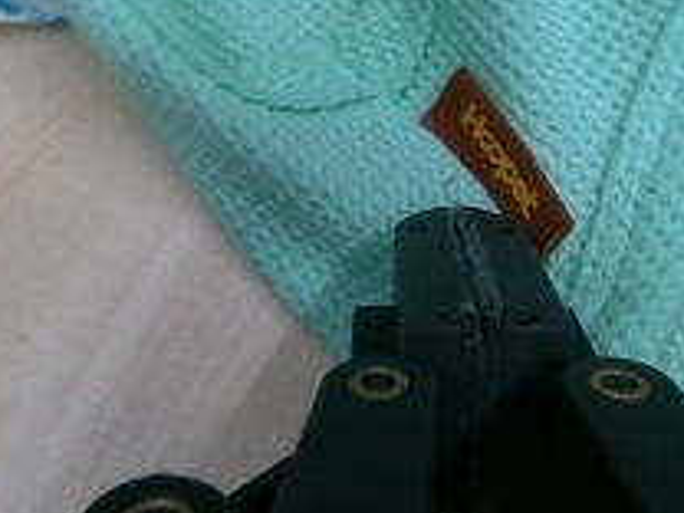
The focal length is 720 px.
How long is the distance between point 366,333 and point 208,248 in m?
0.045

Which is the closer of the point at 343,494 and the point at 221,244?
the point at 343,494

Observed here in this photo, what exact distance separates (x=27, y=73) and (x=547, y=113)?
0.092 m

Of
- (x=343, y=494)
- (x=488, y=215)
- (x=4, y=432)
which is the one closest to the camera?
(x=343, y=494)

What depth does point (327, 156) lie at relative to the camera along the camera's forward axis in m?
0.099

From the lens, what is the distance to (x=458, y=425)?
3.04 inches

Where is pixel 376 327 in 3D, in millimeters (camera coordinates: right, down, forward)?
(4, 8, 85)

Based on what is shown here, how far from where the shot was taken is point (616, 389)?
0.069 m

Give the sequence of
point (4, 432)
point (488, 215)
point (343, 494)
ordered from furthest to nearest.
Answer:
point (4, 432) → point (488, 215) → point (343, 494)

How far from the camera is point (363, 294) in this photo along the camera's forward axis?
9.6 cm

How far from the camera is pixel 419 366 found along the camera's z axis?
0.073m

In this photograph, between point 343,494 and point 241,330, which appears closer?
point 343,494

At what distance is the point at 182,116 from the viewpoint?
113 millimetres

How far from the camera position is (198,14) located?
0.388 feet

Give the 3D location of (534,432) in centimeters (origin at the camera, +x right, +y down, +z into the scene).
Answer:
(2.1, 1.9, 7.6)

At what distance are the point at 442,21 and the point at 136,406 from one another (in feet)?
0.250

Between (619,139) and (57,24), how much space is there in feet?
0.333

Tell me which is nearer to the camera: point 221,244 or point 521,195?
point 521,195

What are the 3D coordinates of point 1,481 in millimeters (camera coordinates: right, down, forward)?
(-51, 34, 113)

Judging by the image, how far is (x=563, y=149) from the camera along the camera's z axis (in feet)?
0.323

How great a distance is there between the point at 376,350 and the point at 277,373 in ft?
0.116

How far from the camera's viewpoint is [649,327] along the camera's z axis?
91mm

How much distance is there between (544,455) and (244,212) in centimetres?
6.3
